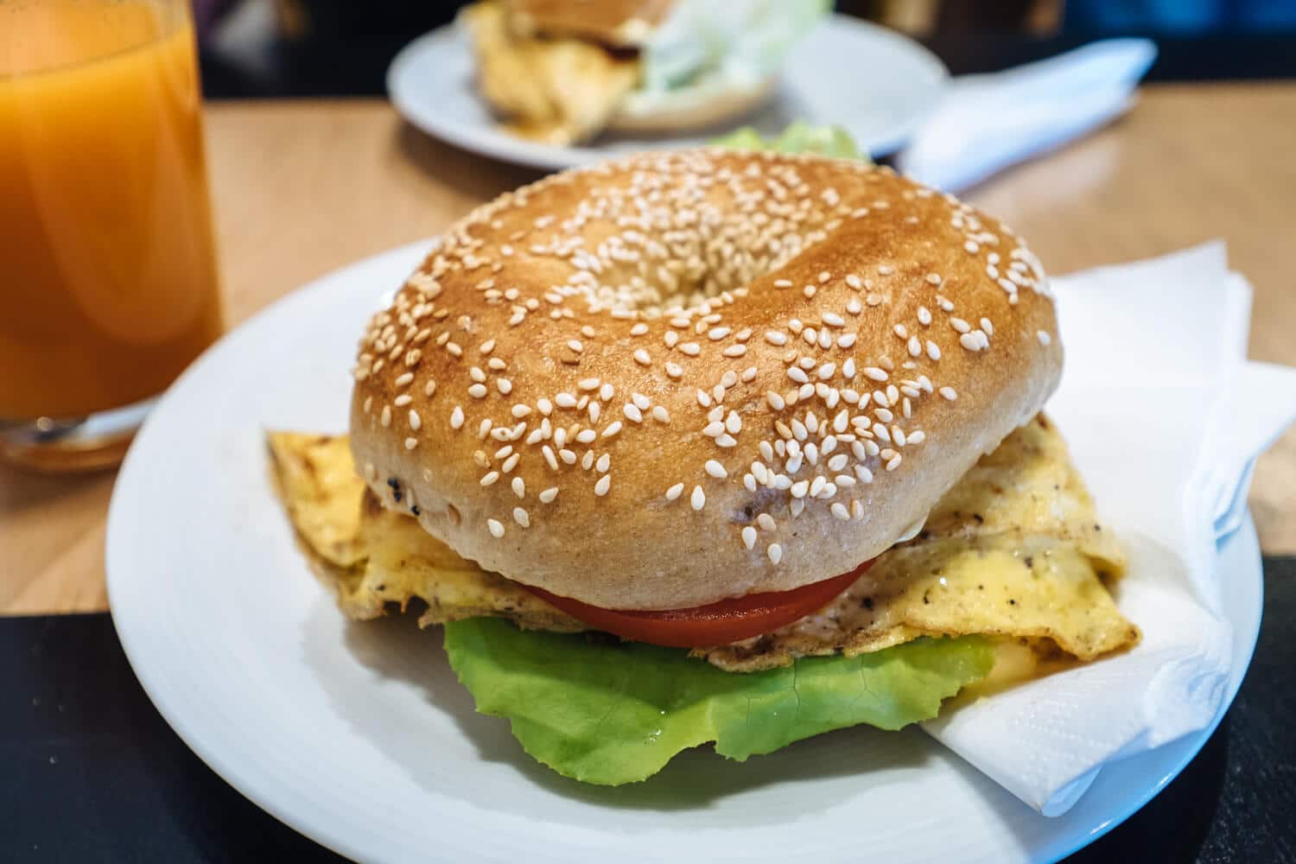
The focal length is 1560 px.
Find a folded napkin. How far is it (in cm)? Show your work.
Pixel: (1024, 111)
Edge pixels: (899, 166), (1153, 52)
Size in the image = sqrt((1153 - 899)**2 + (166 - 52)**2) = 278 px
Real size ~ 8.8 cm
Distance = focal length * real size / size in the image = 1560 * 8.8 / 278 = 49.4 cm
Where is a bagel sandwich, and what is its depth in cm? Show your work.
Pixel: (715, 459)
Edge pixels: (275, 452), (1072, 465)
Size in the image = sqrt((1072 - 275)**2 + (465 - 452)**2) = 797 px
Real size ~ 13.5 cm
Distance = focal length * real size / size in the image = 1560 * 13.5 / 797 = 26.4 cm
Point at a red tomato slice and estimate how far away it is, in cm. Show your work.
Pixel: (709, 615)
Edge pixels: (528, 589), (870, 566)
Size in the image = sqrt((870 - 528)**2 + (589 - 566)**2) = 343 px
Real size ~ 5.7 cm
Distance = focal length * real size / size in the image = 1560 * 5.7 / 343 = 25.9 cm
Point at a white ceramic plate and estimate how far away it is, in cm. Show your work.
Pixel: (808, 90)
Edge pixels: (396, 105), (943, 85)
Size in the image = sqrt((943 - 396)**2 + (105 - 85)**2) = 547 px
Real size ~ 18.1 cm
Distance = focal length * real size / size in the image = 1560 * 18.1 / 547 = 51.6 cm
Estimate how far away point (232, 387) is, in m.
0.329
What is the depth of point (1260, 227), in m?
0.443
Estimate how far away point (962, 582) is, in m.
0.270
